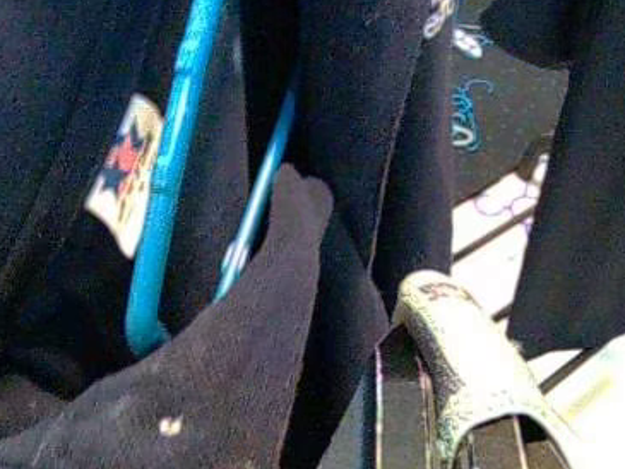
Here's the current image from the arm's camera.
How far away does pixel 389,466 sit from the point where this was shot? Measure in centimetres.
The camera is 7.2 centimetres from pixel 389,466.
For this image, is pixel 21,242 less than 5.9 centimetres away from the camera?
Nope.
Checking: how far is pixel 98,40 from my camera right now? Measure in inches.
About 5.1 inches from the camera.
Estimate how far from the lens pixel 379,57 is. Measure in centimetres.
Roughly 16.1 centimetres from the viewpoint.
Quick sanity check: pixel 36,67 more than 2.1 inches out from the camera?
Yep.
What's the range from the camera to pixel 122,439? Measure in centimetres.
9.1 centimetres from the camera.
